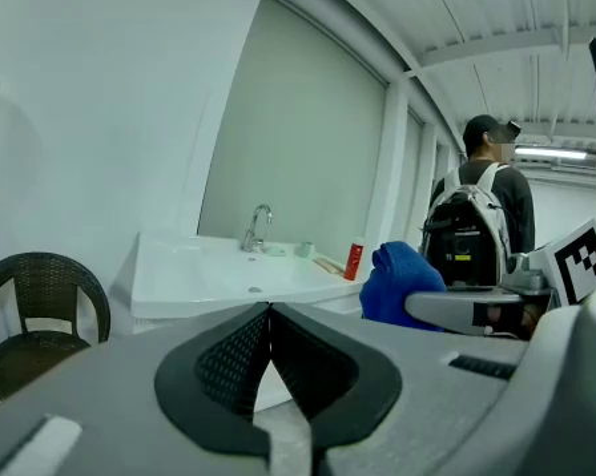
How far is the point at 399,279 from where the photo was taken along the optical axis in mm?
193

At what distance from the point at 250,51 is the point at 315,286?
139.6 cm

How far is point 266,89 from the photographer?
1.047m

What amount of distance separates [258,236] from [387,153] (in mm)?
1593

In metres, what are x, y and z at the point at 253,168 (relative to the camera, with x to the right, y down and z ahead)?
(-0.265, -0.419, 1.134)

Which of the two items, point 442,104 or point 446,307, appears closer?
point 446,307

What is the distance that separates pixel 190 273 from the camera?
22.95 inches

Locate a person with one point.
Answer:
(520, 201)

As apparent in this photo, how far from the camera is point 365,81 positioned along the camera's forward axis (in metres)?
1.584

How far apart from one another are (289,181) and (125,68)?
1.131 metres

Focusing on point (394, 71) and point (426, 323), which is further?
point (394, 71)

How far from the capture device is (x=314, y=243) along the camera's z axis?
160.5 centimetres

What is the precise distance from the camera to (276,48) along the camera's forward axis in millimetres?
996

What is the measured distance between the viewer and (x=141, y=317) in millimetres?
365

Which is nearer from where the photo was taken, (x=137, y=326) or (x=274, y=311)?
(x=274, y=311)

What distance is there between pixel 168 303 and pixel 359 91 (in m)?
2.106

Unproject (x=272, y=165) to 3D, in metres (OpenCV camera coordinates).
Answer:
(-0.160, -0.459, 1.207)

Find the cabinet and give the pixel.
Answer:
(157, 323)

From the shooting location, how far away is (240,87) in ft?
3.102
